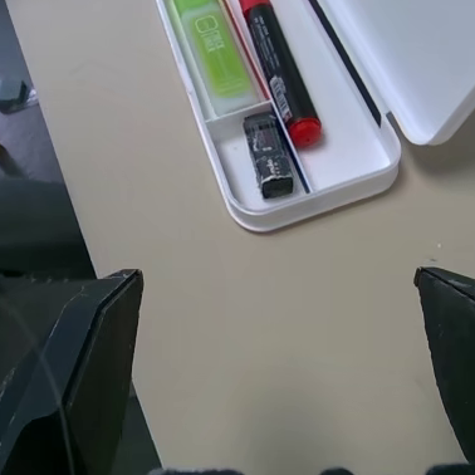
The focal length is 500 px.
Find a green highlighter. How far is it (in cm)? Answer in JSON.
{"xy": [211, 44], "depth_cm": 28.7}
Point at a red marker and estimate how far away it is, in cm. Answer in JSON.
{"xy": [290, 94], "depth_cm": 25.8}
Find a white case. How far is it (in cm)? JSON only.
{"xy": [426, 29], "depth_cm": 23.0}
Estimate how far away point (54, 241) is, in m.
0.480
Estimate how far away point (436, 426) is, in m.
0.195
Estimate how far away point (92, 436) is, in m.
0.088
